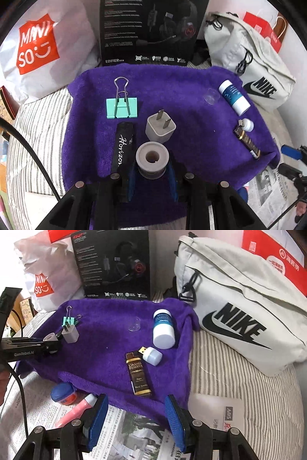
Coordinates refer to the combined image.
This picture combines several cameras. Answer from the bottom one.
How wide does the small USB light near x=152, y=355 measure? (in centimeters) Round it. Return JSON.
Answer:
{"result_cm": 2}
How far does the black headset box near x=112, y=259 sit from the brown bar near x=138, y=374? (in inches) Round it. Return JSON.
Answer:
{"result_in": 11}
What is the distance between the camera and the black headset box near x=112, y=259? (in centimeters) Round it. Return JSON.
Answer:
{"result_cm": 25}
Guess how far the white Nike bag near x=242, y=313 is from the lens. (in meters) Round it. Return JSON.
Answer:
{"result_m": 0.15}
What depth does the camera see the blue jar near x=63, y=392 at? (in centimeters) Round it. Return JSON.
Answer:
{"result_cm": 16}
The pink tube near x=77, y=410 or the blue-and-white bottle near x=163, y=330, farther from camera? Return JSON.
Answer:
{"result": "blue-and-white bottle"}
